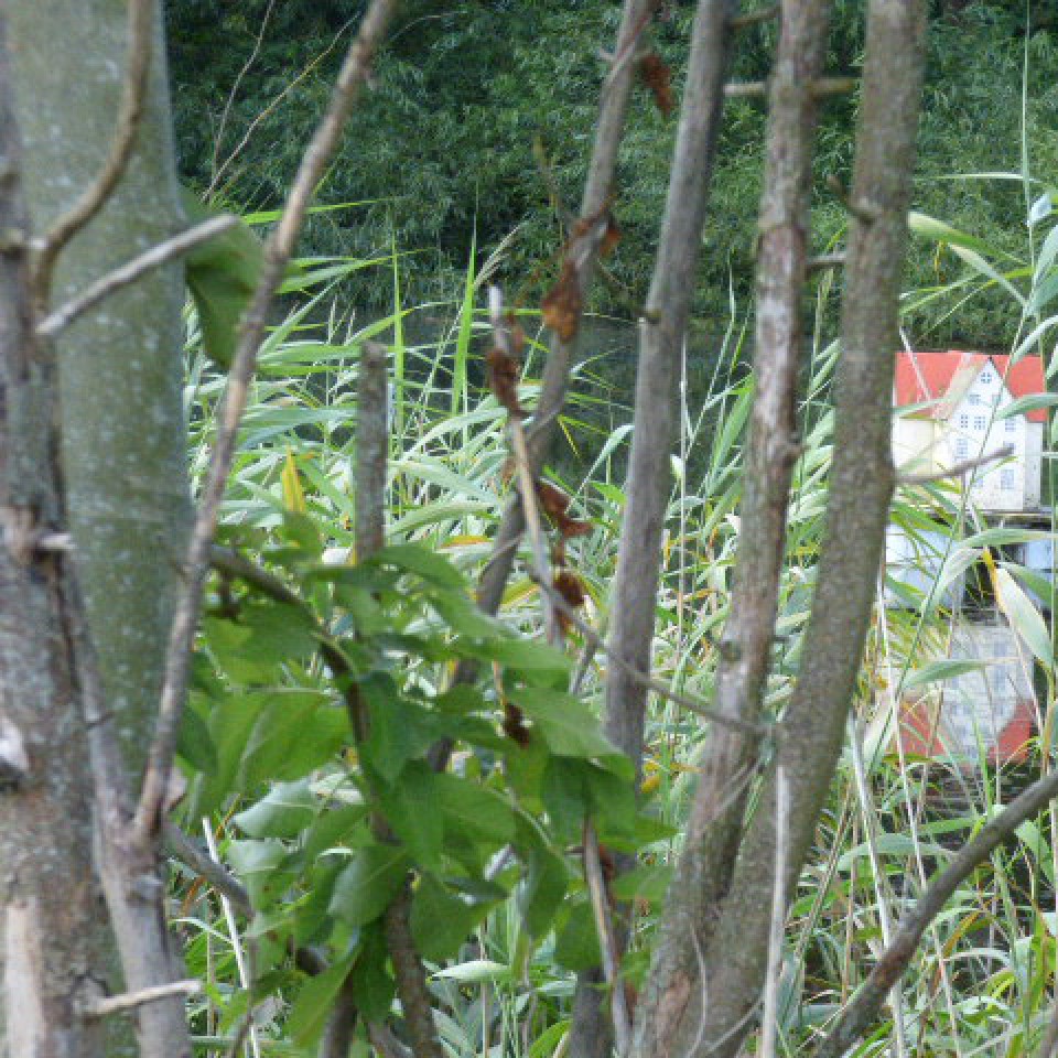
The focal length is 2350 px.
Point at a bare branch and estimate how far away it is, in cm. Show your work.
Location: (646, 678)
Edges: (539, 587), (765, 734)
Span in pixels = sqrt((765 - 539)^2 + (734 - 587)^2) = 270 px
Actual span: about 30.3 cm
Depth = focal length * actual span / span in pixels = 2350 * 30.3 / 270 = 263.7 cm
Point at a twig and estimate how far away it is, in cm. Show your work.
Location: (524, 470)
Edges: (493, 287), (552, 643)
Span in pixels = sqrt((552 - 493)^2 + (643 - 287)^2) = 361 px
Actual span: about 41.5 cm
Depth = focal length * actual span / span in pixels = 2350 * 41.5 / 361 = 270.2 cm
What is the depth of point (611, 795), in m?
2.699
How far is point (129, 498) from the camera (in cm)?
255.5
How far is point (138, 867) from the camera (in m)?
2.418
